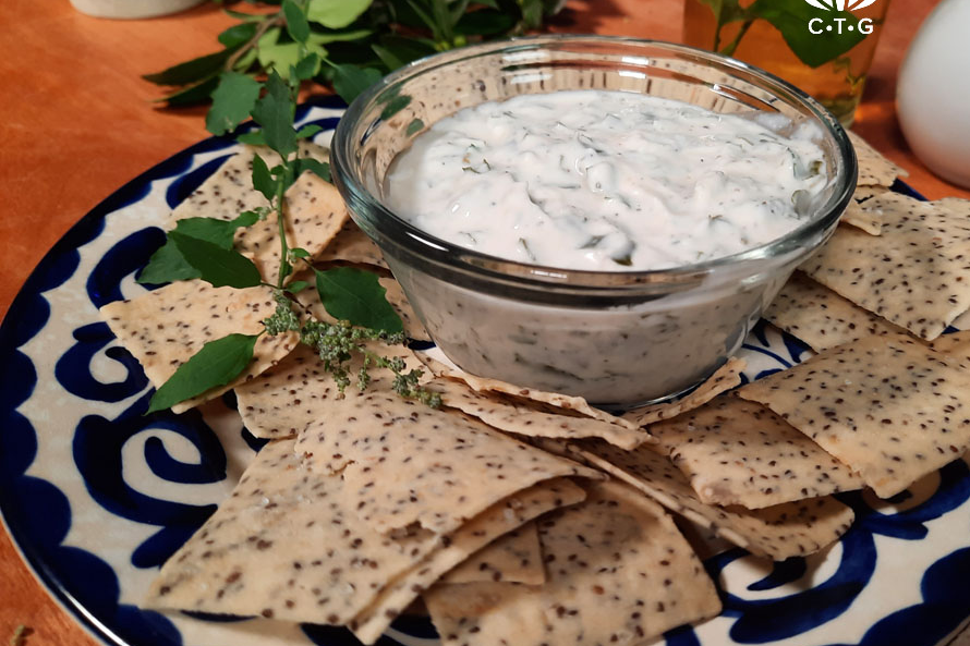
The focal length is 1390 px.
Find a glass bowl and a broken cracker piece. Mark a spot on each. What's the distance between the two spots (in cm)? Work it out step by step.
Glass bowl: at (564, 303), depth ≈ 32.1 cm
Broken cracker piece: at (890, 407), depth ≈ 33.2 cm
Offset in the image plane ≈ 8.2 cm
Depth offset = 33.2 - 32.1 = 1.1 cm
Total distance = √(offset in the image plane² + depth offset²) = √(8.2² + 1.1²) = 8.3 cm
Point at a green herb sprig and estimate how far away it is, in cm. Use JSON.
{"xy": [238, 270], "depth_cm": 33.5}
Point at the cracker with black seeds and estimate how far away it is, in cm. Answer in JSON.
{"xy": [424, 462], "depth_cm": 30.2}
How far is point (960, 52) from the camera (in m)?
0.43
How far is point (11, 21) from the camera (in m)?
0.55
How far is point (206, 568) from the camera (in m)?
0.29
